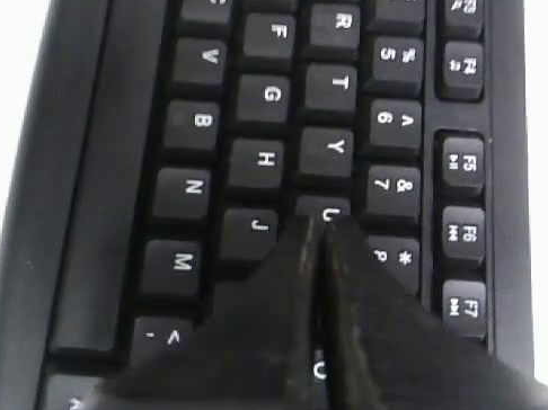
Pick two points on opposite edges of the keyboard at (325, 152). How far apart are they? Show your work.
True span: about 14.1 cm
Opposite edges: (19, 152), (526, 152)
Span in pixels = 526 - 19 = 507 px
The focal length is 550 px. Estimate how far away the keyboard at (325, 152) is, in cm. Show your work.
Distance from the camera = focal length * true span / span in pixels = 550 * 14.1 / 507 = 15.3 cm
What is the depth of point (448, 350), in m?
0.07
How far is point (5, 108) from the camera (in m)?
0.17
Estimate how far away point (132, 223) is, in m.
0.14
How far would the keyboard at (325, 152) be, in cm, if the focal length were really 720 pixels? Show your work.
Distance from the camera = focal length * true span / span in pixels = 720 * 14.1 / 507 = 20.0 cm
